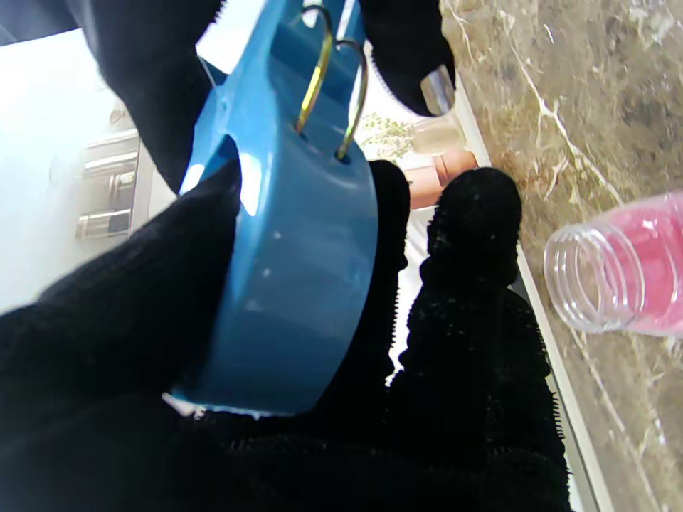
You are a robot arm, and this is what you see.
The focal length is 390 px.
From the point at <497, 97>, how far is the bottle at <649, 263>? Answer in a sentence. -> The bottle at <649, 263> lies at a distance from the point at <497, 97> of about 0.429 m.
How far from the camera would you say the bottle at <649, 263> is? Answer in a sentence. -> In camera coordinates, the bottle at <649, 263> has a depth of 0.162 m.
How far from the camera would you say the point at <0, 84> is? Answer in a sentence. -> The distance between the lens and the point at <0, 84> is 0.920 m.
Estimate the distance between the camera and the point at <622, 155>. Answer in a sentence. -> The z-distance from the camera to the point at <622, 155> is 0.328 m.
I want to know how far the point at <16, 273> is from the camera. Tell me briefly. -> The point at <16, 273> sits 0.685 m from the camera.
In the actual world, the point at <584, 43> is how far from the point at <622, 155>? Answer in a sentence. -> The 3D distance between the point at <584, 43> and the point at <622, 155> comes to 0.103 m.
